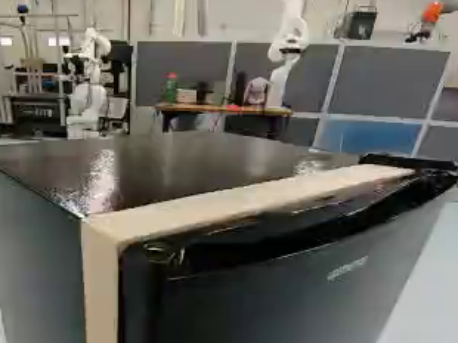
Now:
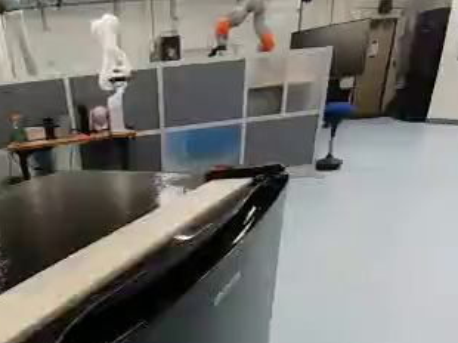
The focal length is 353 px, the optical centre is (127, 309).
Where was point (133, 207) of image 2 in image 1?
[272, 171]
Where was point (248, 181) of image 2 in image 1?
[408, 172]
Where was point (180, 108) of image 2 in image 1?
[352, 95]
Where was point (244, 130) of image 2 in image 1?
[422, 133]
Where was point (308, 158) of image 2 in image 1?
out of view
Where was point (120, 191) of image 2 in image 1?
[262, 155]
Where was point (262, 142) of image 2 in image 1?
[440, 153]
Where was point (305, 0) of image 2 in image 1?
out of view
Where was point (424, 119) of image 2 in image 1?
out of view
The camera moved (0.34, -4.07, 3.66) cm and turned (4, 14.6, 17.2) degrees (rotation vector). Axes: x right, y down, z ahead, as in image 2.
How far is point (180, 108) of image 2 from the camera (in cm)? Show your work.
In image 1: (352, 95)
Lens distortion: small
Corrected for the turn = (352, 95) rotated by (-4, -14.6, -17.2) degrees = (179, 108)
Disparity in x = 179 - 180 = -1 px, too small to triangulate
Depth by eye: about 348.4 cm
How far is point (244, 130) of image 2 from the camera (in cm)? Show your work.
In image 1: (422, 133)
Lens distortion: too large to triangulate
Depth by eye: about 370.6 cm
